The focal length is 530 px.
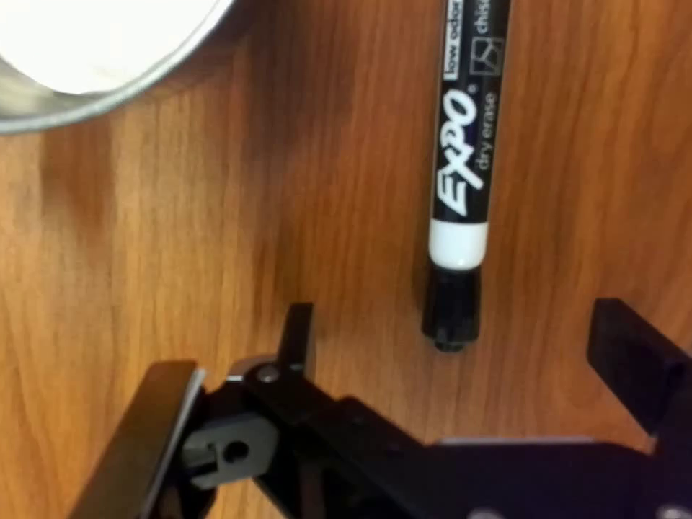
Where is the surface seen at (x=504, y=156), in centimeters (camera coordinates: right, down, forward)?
(4.7, -3.0, 15.4)

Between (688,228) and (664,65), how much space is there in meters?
0.051

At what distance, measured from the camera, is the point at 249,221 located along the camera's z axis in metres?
0.156

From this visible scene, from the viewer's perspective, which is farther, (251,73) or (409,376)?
(409,376)

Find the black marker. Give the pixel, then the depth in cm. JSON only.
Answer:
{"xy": [463, 166], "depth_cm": 14.2}

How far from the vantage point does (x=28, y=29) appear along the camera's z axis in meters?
0.136

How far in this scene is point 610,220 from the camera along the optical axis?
0.162 metres

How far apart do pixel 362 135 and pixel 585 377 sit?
0.365 feet

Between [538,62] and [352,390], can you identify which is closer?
[538,62]

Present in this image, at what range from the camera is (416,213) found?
0.519ft

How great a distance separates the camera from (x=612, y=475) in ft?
0.283

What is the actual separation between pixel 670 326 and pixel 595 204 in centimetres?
5.3

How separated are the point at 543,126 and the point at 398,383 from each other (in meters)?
0.092

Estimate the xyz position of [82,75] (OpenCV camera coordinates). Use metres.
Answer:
(-0.068, -0.048, 0.140)

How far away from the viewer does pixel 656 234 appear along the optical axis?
164 millimetres

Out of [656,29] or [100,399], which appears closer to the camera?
[656,29]

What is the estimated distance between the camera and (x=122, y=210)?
0.153 meters

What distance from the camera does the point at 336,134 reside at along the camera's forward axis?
15.0 cm
